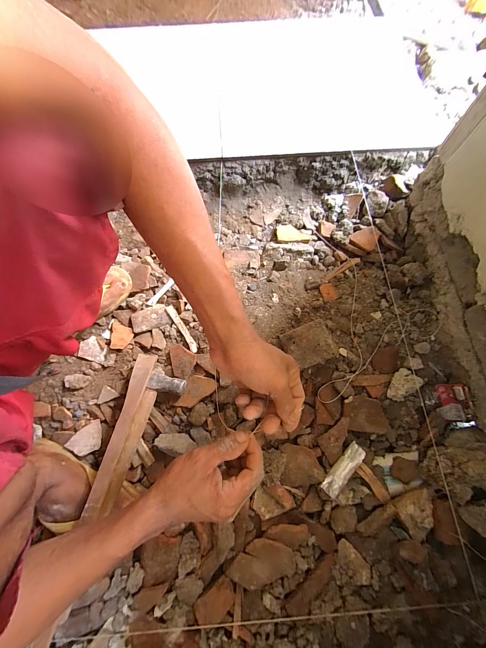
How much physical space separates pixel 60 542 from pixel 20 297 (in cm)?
24.3

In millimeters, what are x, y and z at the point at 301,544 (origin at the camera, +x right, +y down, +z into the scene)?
(96, 361, 424)

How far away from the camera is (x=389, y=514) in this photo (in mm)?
425

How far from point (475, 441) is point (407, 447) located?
0.356 feet

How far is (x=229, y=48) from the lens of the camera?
2.660ft

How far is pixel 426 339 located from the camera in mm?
514

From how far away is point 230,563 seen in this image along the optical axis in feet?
1.317

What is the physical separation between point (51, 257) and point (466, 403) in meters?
0.647

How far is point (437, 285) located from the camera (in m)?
0.507

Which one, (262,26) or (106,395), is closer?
(106,395)

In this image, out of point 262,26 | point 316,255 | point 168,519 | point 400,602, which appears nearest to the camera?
point 168,519

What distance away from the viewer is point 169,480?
10.26 inches

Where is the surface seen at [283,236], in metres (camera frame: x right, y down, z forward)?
(0.095, -0.203, 0.599)

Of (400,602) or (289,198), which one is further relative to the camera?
(289,198)

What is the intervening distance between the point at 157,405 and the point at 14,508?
288mm

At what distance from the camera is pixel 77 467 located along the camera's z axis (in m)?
0.415

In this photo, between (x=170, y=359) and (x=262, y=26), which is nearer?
(x=170, y=359)

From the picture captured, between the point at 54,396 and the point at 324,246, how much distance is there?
2.074 ft

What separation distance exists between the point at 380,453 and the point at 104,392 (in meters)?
0.540

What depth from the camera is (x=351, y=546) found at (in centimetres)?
42.6

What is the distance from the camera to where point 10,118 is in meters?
0.148

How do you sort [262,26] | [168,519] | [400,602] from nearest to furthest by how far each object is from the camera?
[168,519], [400,602], [262,26]

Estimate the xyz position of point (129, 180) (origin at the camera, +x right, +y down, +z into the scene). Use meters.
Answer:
(-0.090, -0.114, 0.204)
